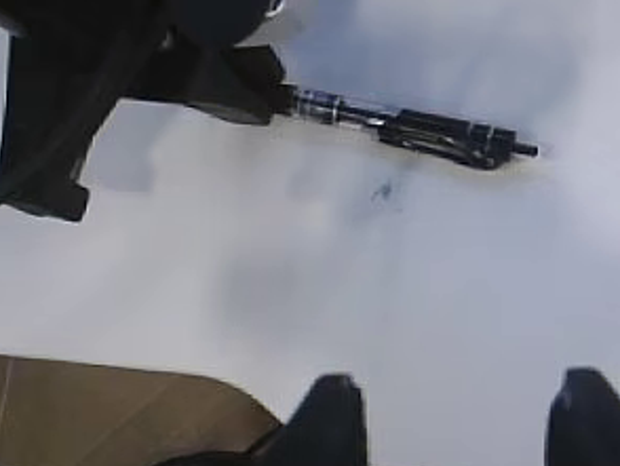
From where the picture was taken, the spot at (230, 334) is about 15.1 inches away.
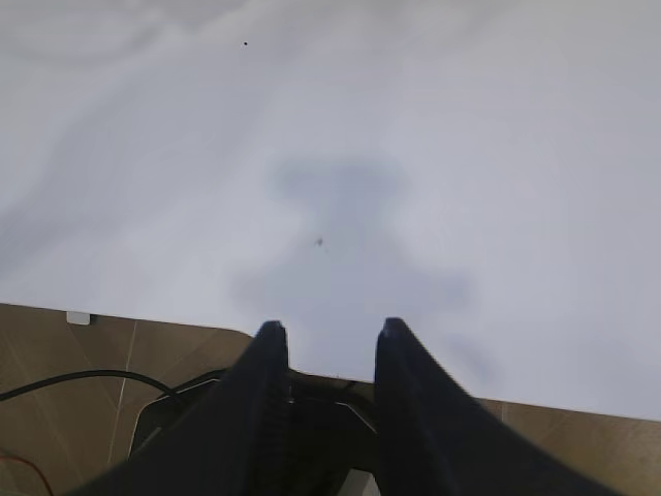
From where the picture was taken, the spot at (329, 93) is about 16.3 inches away.
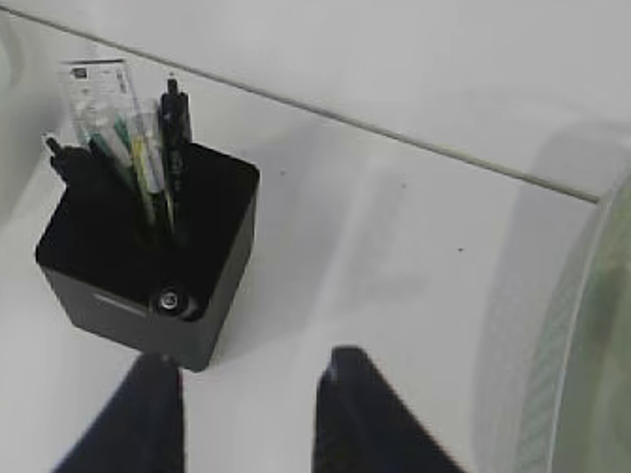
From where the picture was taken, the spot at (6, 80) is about 18.2 inches away.
